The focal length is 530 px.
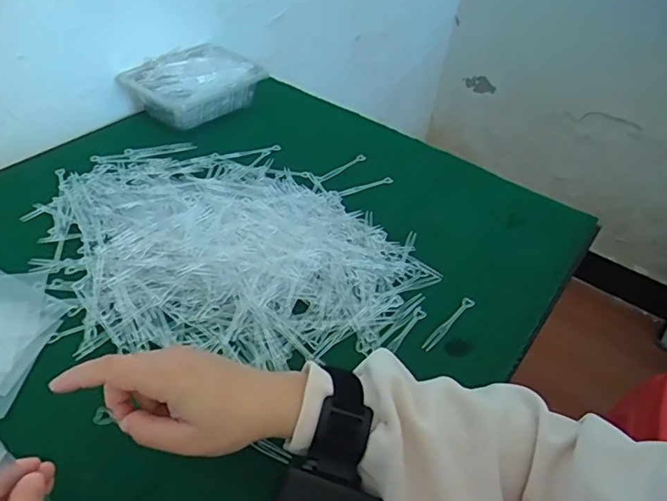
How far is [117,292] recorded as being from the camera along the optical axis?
1.631ft

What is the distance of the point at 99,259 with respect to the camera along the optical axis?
517 millimetres

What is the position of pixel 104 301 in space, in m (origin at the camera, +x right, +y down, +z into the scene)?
(-0.212, 0.047, 0.492)

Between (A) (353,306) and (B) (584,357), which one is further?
(B) (584,357)

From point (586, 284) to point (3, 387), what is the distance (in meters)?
1.584

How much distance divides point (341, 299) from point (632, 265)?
1354mm

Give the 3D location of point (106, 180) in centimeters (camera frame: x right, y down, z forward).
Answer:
(-26.9, -8.3, 62.8)

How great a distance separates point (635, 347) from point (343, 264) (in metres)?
1.220

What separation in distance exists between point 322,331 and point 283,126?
467mm

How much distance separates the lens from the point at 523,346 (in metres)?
0.506

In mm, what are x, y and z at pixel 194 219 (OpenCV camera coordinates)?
(-144, -32, 546)

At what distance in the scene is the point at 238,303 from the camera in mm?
495

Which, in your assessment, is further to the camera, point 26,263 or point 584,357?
point 584,357

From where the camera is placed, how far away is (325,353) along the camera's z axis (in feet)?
1.585

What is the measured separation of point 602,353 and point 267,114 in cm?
113.0

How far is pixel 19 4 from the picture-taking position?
0.634 metres

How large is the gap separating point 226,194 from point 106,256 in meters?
0.139

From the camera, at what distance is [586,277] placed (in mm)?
1626

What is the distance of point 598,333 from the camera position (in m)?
1.472

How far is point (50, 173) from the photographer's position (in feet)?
2.097

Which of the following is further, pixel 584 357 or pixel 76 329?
pixel 584 357

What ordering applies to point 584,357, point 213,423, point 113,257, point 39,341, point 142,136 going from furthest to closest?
point 584,357 > point 142,136 > point 113,257 > point 39,341 > point 213,423

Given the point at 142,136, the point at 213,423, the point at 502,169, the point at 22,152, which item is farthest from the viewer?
the point at 502,169
